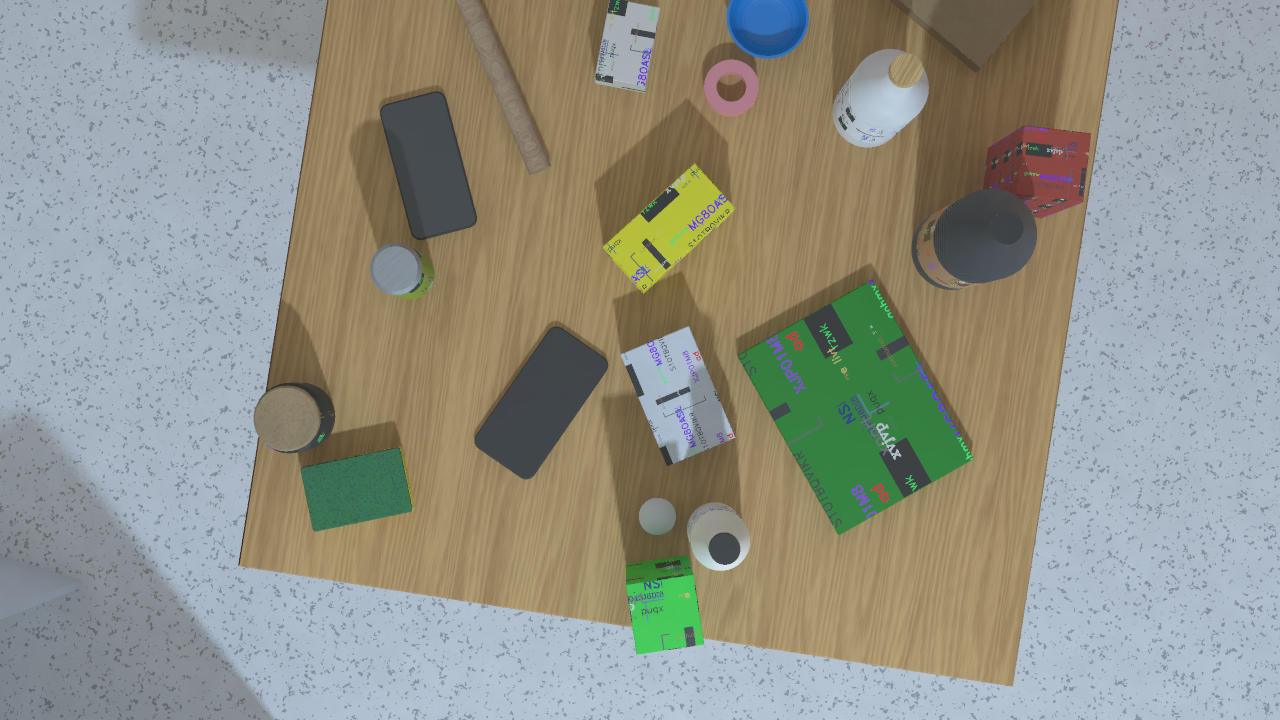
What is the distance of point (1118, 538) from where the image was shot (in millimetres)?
3069

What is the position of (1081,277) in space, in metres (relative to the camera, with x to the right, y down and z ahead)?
(0.691, -0.129, 3.071)

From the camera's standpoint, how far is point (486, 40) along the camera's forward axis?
2093 mm

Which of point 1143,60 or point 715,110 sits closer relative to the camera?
point 715,110

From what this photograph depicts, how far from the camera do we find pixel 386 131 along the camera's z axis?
210.9cm

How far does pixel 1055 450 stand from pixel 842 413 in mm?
1067

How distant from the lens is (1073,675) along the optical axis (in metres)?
3.067

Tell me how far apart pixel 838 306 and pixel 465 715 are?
1.240 meters

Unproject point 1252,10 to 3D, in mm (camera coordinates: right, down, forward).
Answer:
(960, -548, 3075)

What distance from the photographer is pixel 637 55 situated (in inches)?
81.42

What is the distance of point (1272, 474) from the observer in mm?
3071

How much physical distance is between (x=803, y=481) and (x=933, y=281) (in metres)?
0.256

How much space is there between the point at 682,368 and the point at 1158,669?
1.356 meters

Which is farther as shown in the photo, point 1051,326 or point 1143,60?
point 1143,60

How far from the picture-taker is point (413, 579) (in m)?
2.115

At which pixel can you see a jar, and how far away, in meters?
[294,417], 2.016 meters

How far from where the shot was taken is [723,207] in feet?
6.716
